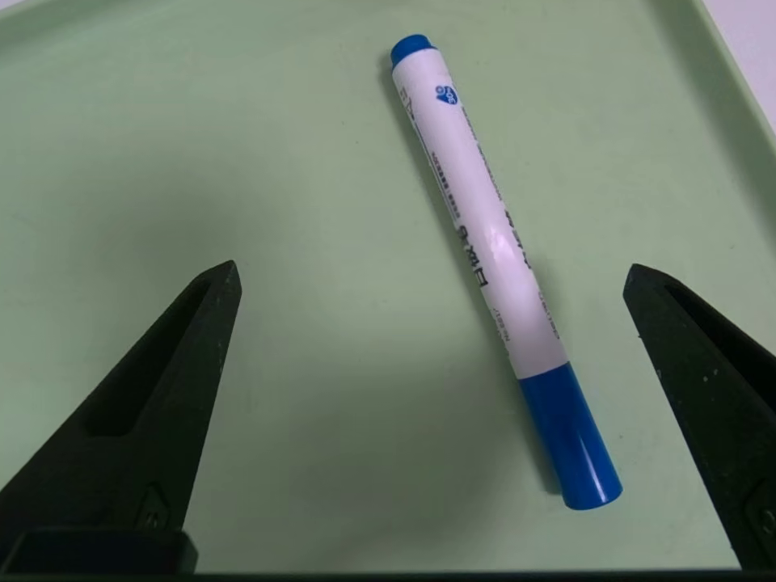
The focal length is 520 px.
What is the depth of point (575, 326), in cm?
15.9
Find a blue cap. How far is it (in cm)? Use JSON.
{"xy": [570, 436], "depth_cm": 14.2}
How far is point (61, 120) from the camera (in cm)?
17.3
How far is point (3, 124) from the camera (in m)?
0.174
